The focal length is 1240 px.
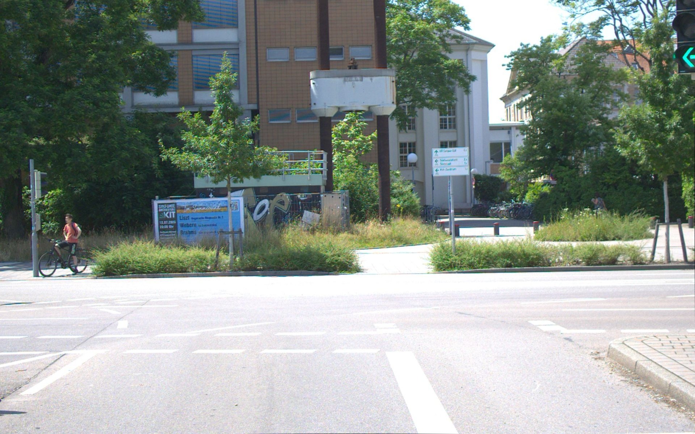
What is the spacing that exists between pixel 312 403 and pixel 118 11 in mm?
52573

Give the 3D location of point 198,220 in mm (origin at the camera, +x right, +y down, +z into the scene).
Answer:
(-5352, 296, 45125)

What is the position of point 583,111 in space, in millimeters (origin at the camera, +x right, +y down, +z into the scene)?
(13306, -5598, 69163)

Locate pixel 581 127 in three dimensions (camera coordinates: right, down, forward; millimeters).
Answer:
(13347, -4757, 70006)

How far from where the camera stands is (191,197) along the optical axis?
148 feet

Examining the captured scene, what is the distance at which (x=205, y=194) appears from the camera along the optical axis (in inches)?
2129

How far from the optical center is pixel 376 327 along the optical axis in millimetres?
14535

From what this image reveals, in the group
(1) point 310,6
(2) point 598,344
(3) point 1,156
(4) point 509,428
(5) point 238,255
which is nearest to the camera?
(4) point 509,428

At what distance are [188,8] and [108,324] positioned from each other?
125ft

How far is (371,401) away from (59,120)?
1543 inches

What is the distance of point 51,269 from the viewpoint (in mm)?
36711

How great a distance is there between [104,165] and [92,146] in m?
7.95

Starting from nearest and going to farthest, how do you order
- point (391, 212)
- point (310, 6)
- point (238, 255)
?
1. point (238, 255)
2. point (391, 212)
3. point (310, 6)

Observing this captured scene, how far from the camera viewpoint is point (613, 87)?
7207cm

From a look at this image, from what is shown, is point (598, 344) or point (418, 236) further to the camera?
point (418, 236)

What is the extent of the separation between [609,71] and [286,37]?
750 inches

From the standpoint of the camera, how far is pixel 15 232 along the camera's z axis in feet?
166

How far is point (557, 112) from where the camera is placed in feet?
227

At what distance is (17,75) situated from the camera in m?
46.9

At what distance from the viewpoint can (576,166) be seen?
68249 mm

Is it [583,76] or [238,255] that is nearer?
[238,255]

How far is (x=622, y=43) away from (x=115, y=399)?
59.6 meters
